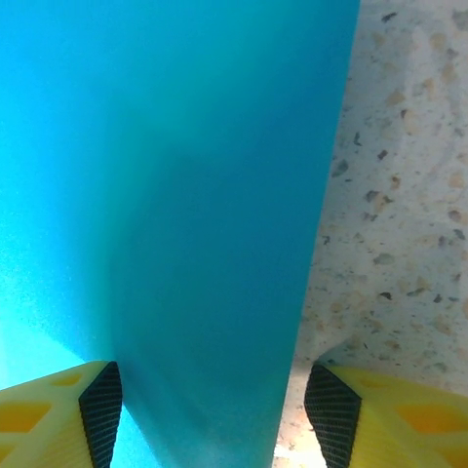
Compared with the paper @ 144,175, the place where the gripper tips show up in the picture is lower.
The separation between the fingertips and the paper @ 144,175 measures 5.2 cm.
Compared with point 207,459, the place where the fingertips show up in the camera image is higher.
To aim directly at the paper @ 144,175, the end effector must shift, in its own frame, up.
